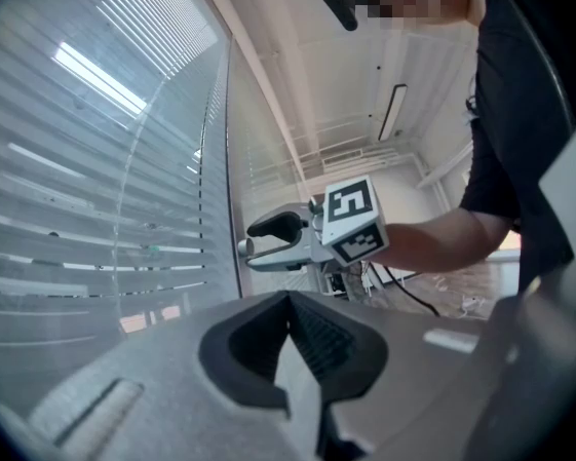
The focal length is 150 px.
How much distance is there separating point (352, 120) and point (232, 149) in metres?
3.400

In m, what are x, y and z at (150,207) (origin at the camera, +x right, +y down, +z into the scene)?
(-0.152, -0.022, 0.134)

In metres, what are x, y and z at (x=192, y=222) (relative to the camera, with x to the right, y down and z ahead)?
(-0.132, -0.009, 0.193)

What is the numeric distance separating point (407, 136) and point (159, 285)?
15.979ft

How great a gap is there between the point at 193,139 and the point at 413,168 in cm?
459.4

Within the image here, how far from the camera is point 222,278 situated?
22.1 cm

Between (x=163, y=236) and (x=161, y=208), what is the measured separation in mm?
34

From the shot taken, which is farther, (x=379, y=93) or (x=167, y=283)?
(x=379, y=93)

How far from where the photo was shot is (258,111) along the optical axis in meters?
0.715

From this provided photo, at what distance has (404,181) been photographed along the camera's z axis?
315.2 centimetres

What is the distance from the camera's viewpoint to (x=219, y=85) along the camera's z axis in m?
0.300

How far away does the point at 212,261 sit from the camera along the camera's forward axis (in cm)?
21.2

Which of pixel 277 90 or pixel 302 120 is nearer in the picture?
pixel 277 90

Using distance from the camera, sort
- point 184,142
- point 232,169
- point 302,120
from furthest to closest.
point 302,120 > point 232,169 > point 184,142

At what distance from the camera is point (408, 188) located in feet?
10.237

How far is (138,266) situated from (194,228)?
92 millimetres

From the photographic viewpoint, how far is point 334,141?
3.158 meters

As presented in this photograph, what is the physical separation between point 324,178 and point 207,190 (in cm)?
348.9

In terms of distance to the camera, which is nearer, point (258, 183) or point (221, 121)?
point (221, 121)

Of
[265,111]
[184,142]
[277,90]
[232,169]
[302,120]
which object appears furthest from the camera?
[302,120]

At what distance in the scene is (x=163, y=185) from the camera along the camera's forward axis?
154 mm

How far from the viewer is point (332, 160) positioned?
3410mm

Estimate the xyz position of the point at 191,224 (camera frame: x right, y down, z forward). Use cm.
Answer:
(-13.2, -0.6, 19.0)
